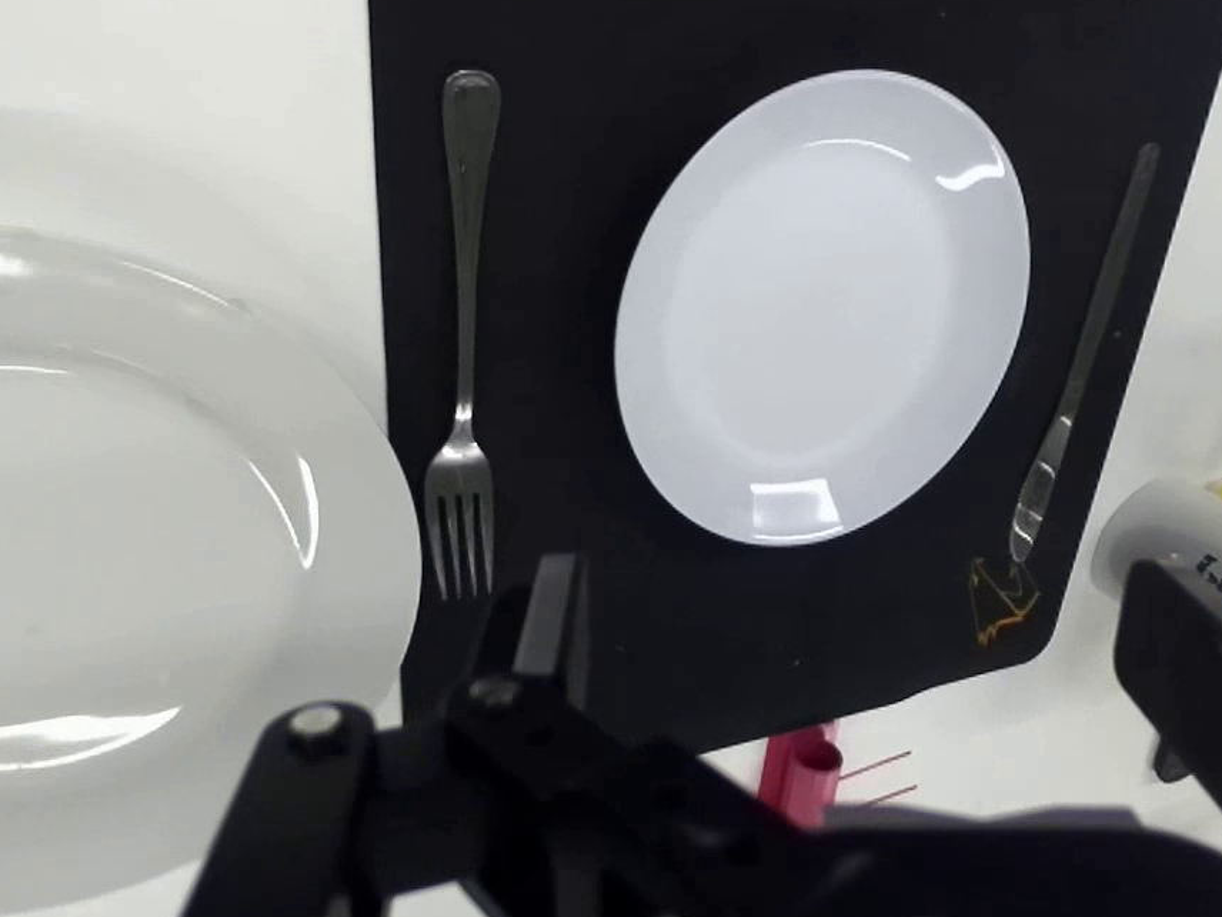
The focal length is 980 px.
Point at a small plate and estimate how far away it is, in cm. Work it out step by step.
Position in the image: (822, 300)
Endpoints: (690, 519), (954, 95)
Apparent size = sqrt((954 - 690)^2 + (519 - 95)^2) = 499 px
Real size ≈ 18.8 cm
Distance from the camera = focal length * real size / apparent size = 980 * 18.8 / 499 = 36.9 cm
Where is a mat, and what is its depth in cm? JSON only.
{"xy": [550, 242], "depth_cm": 33.9}
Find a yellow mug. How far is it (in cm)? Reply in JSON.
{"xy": [1172, 526], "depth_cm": 52.2}
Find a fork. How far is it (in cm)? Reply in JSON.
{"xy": [466, 314], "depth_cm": 33.2}
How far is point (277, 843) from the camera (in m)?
0.089
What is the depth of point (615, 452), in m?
0.387
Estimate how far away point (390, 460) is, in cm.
32.7
